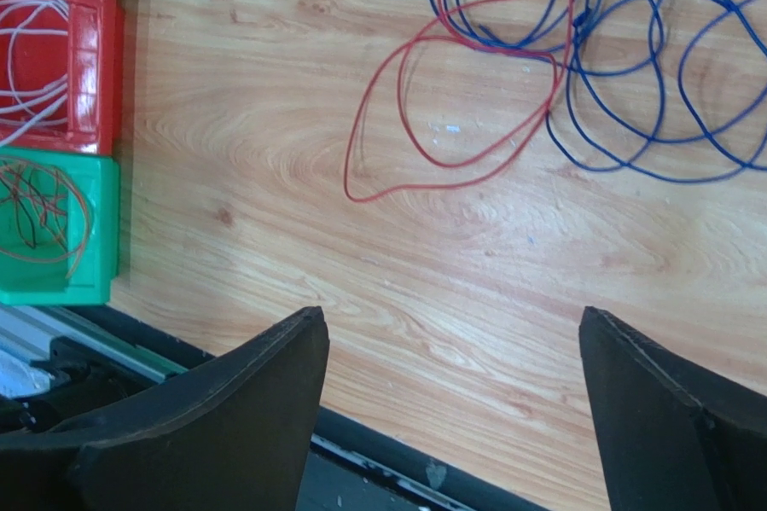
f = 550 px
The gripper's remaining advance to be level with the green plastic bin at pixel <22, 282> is 177 mm.
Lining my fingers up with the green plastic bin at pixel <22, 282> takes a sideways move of 344 mm to the left.
